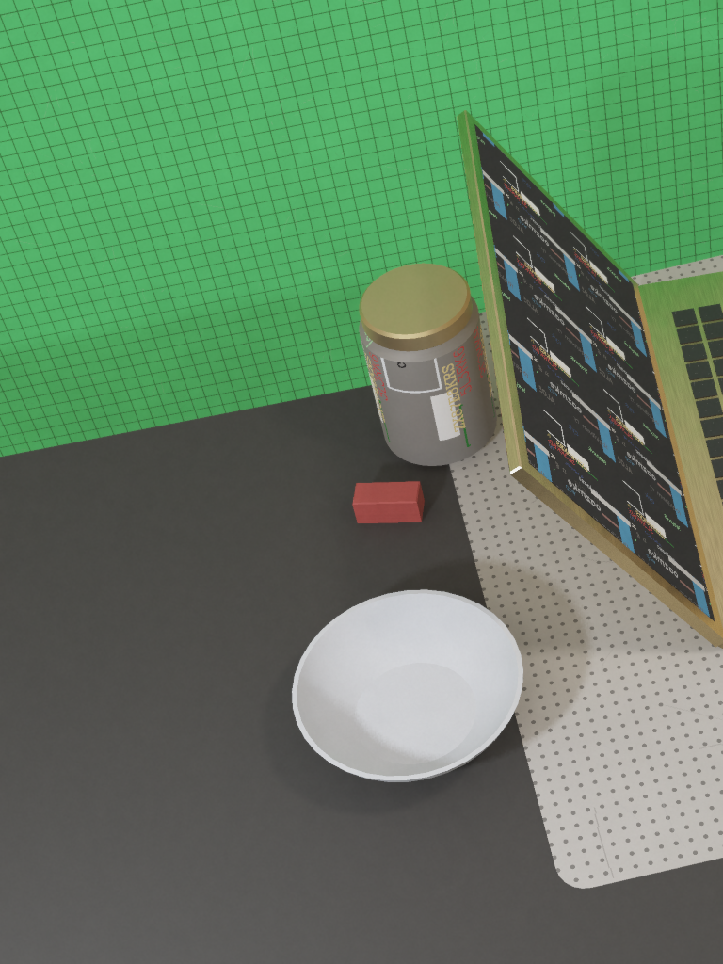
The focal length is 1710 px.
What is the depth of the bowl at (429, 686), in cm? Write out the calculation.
Actual span: about 14.0 cm
Edges: (293, 686), (522, 686)
Span in the image = 522 - 293 = 229 px
Depth = focal length * actual span / span in the image = 1710 * 14.0 / 229 = 104.5 cm
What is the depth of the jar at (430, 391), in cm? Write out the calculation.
Actual span: about 14.0 cm
Edges: (409, 264), (443, 464)
Span in the image = sqrt((443 - 409)^2 + (464 - 264)^2) = 203 px
Depth = focal length * actual span / span in the image = 1710 * 14.0 / 203 = 117.9 cm
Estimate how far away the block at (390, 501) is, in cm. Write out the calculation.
Actual span: about 4.8 cm
Edges: (353, 503), (424, 501)
Span in the image = sqrt((424 - 353)^2 + (503 - 501)^2) = 71 px
Depth = focal length * actual span / span in the image = 1710 * 4.8 / 71 = 115.6 cm
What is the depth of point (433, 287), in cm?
113.7
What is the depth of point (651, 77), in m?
1.523
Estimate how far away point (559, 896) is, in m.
0.955
